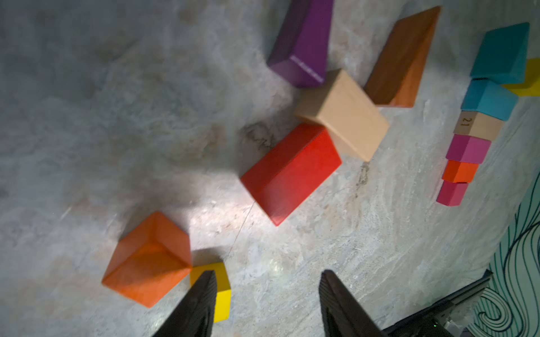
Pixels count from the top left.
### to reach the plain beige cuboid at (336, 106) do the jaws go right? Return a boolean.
true

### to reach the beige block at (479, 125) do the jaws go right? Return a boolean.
true

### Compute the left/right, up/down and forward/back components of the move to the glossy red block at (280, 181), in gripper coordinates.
Right: 8 mm; up: 33 mm; forward: 34 mm.

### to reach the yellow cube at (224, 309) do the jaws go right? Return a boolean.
false

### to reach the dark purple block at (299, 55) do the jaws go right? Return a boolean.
true

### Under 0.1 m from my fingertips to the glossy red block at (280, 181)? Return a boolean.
true

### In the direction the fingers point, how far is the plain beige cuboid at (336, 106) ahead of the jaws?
53 mm.

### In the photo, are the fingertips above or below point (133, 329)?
Above.

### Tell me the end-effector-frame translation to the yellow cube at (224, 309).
Left: 28 mm; down: 46 mm; forward: 12 mm.

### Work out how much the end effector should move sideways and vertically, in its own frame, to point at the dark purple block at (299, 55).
Right: 16 mm; up: 94 mm.

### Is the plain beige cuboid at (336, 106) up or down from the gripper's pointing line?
Up.

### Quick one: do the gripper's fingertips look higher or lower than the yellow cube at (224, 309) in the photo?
Higher.

